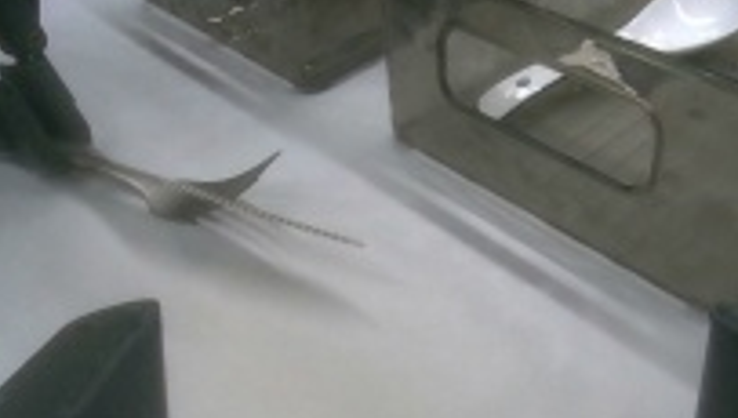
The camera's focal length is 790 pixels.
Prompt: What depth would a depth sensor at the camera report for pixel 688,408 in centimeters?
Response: 21.2

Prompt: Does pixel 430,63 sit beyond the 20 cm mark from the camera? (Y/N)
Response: Y

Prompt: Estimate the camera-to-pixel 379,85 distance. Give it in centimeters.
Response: 35.3

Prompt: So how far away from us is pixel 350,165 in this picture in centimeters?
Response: 31.0

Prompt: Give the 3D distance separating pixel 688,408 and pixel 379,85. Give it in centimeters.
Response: 19.6

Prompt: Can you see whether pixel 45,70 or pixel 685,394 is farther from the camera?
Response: pixel 45,70

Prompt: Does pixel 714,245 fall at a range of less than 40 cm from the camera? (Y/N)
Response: Y

